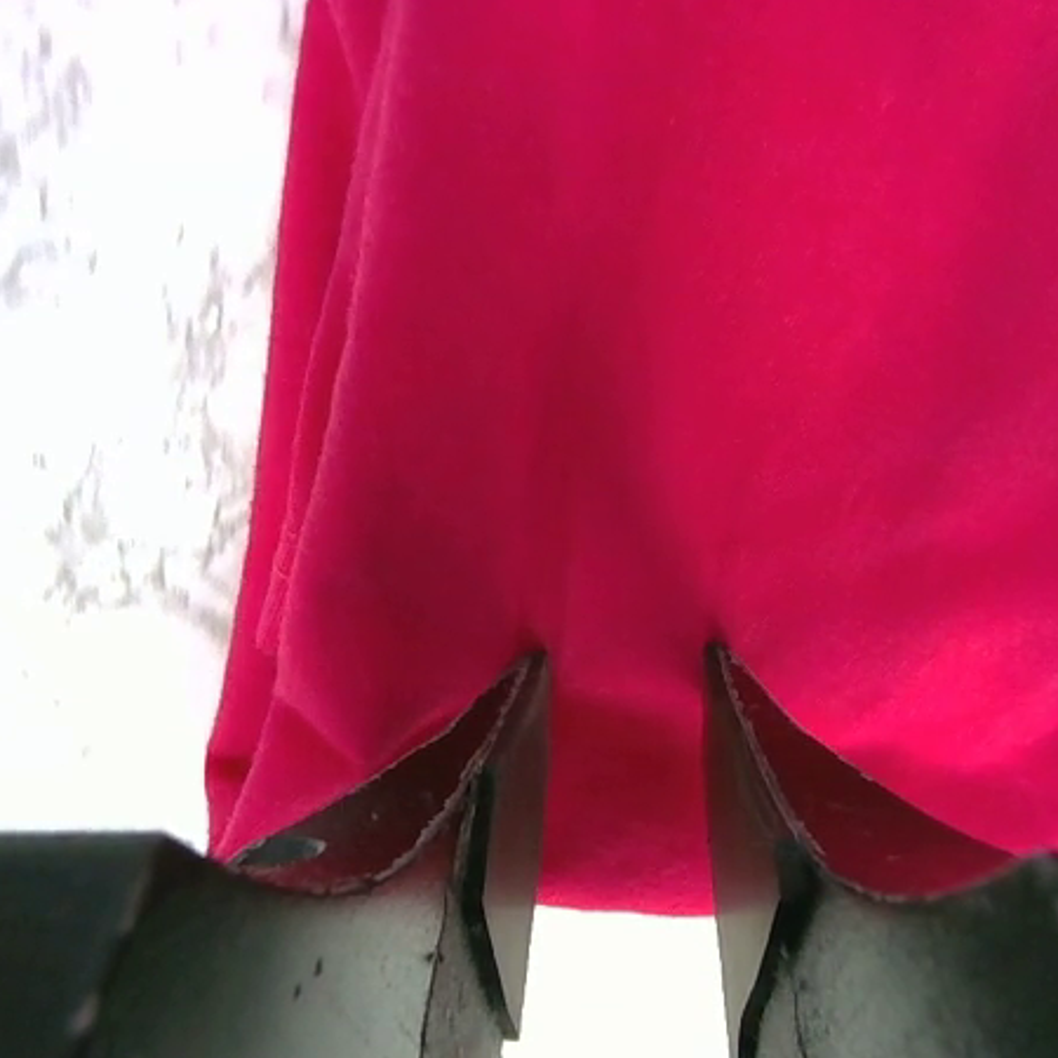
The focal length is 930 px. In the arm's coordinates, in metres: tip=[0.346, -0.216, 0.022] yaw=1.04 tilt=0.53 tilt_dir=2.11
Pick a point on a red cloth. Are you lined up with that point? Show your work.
Red cloth: pixel (887, 344)
Where the gripper would land: (621, 675)
Gap right in the picture ≈ 0.039 m
Gap up in the picture ≈ 0.052 m
Picture right, in the arm's axes = (cos(yaw), sin(yaw)) = (cos(1.04), sin(1.04)) = (0.506, 0.862)
Picture up, in the arm's axes = (-sin(yaw), cos(yaw)) = (-0.862, 0.506)
Move = gap right · picture right + gap up · picture up = 0.039 · (0.506, 0.862) + 0.052 · (-0.862, 0.506) = (-0.025, 0.060) m
Goal = tip + move = (0.346, -0.216) + (-0.025, 0.060) = (0.321, -0.156) m
Length of the move = √((-0.025)² + 0.060²) = 0.065 m
Lined up (within 0.02 m)? 0.065 ≥ 0.02, so no
